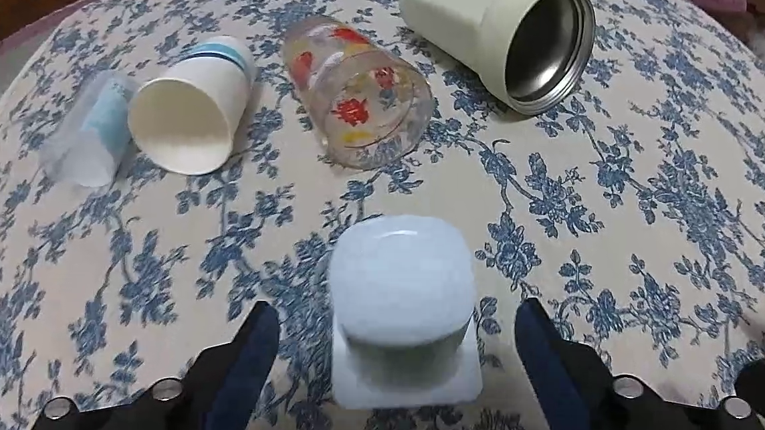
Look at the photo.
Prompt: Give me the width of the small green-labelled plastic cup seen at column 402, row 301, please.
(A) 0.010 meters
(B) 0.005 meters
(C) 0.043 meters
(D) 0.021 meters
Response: (C)

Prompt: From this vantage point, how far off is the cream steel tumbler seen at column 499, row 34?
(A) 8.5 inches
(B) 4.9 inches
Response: (A)

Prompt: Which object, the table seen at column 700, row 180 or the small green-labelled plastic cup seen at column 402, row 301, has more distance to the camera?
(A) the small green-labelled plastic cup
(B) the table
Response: (B)

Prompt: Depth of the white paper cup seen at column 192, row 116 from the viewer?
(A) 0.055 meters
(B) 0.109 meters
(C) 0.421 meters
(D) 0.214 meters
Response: (D)

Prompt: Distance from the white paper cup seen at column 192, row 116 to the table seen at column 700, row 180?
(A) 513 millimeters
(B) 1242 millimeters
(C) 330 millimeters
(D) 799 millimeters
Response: (C)

